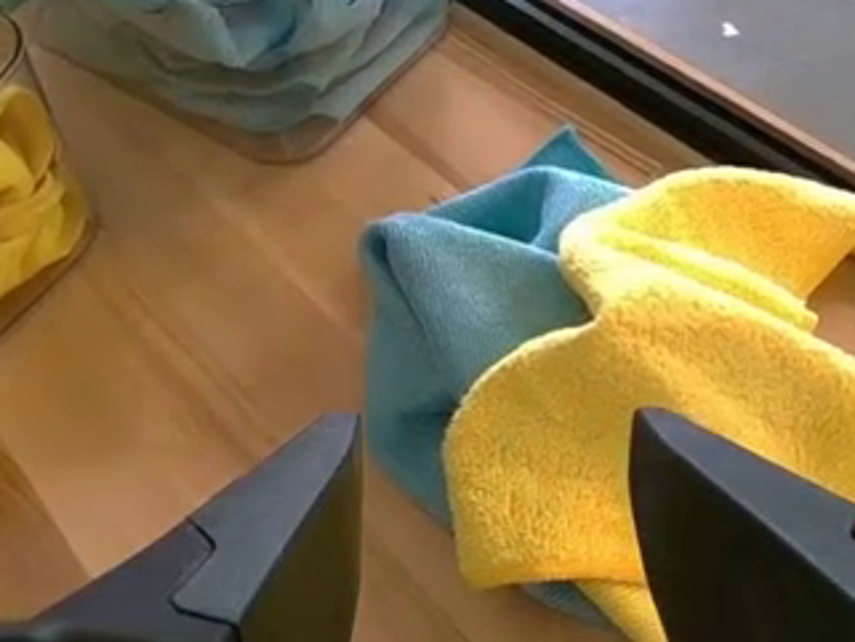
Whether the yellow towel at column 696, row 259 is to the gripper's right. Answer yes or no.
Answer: Yes.
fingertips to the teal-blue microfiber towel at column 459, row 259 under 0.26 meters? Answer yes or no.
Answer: Yes.
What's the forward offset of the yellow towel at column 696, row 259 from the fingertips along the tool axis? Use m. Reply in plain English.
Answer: Projected onto the approach axis, the distance from the fingertips to the yellow towel at column 696, row 259 comes to 0.186 meters.
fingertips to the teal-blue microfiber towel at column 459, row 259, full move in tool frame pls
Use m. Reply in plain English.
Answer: The hand-frame displacement from the fingertips to the teal-blue microfiber towel at column 459, row 259 is 0.001 meters to the right, 0.041 meters down and 0.200 meters forward.
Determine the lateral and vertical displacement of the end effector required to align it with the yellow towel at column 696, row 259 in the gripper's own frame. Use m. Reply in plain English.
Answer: To center the yellow towel at column 696, row 259 on the tool axis, the gripper moves 0.082 meters to the right and 0.037 meters down.
